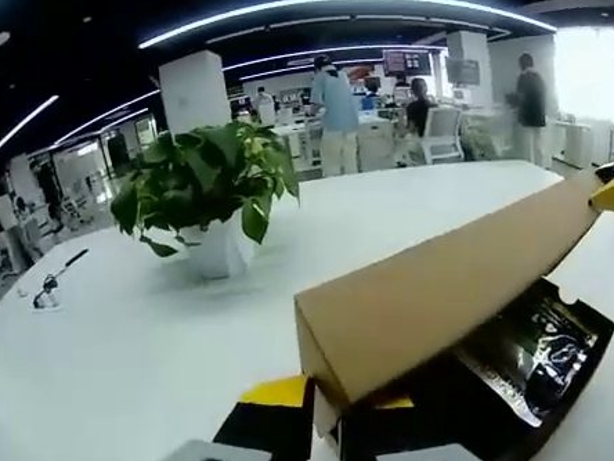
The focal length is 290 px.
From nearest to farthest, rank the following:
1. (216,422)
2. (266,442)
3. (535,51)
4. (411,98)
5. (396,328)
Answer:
(266,442)
(396,328)
(216,422)
(411,98)
(535,51)

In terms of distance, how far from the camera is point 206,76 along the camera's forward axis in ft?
14.719

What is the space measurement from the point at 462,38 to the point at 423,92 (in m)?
2.951

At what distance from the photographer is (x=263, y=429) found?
0.067 m

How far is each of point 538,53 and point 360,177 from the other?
4.929 m

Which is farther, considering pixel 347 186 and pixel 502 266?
pixel 347 186

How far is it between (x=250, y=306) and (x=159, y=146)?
32.1cm

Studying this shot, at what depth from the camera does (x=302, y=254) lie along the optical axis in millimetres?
600

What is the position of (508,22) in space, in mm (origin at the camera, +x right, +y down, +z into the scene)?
(3240, -3536, 3037)

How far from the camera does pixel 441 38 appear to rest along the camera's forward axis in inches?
172.89

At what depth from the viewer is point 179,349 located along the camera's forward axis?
0.397 meters

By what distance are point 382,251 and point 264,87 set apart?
18.385 feet

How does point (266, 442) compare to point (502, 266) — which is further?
point (502, 266)

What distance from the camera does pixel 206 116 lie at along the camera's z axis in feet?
15.631

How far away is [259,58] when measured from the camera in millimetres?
5021

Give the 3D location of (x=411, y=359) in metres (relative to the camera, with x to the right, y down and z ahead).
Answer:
(0.030, 0.038, 0.076)

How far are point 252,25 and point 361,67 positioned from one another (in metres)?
2.352

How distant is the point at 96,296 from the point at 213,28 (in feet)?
15.310

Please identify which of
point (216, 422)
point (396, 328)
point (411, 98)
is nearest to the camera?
point (396, 328)

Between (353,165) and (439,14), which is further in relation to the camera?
(439,14)

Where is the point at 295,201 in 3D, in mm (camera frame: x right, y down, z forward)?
(-36, -89, 893)

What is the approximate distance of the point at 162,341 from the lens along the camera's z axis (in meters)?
0.417

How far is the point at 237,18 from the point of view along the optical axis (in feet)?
11.440
